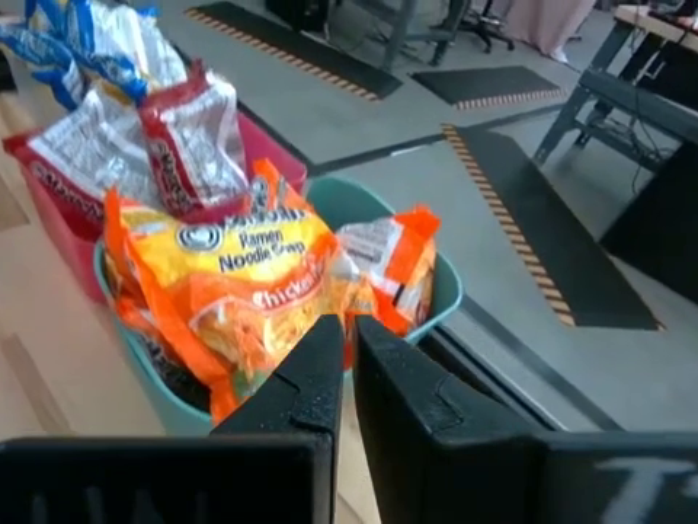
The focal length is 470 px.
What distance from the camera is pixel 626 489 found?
3.9 centimetres

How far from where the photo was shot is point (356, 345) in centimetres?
9.7

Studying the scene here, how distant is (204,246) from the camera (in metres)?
0.24

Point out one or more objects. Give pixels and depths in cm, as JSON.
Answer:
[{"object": "teal bin", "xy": [447, 290], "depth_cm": 32.3}]

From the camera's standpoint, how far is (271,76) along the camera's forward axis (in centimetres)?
270.1

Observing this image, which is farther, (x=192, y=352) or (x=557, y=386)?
(x=557, y=386)

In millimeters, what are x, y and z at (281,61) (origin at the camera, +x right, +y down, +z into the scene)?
(-416, -1221, 2890)

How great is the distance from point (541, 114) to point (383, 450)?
3738 millimetres

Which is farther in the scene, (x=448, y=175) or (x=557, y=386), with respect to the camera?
(x=448, y=175)

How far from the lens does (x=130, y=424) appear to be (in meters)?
0.27

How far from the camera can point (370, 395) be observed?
0.09m

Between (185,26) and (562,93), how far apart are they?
2856 millimetres

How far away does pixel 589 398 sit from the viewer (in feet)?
5.11

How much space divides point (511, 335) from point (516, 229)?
689mm

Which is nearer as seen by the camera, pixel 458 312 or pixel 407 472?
pixel 407 472

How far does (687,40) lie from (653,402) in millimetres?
1521

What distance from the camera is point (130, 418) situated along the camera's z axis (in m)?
0.27

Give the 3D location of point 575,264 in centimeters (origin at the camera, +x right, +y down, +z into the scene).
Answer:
(95.8, 0.9, 210.8)
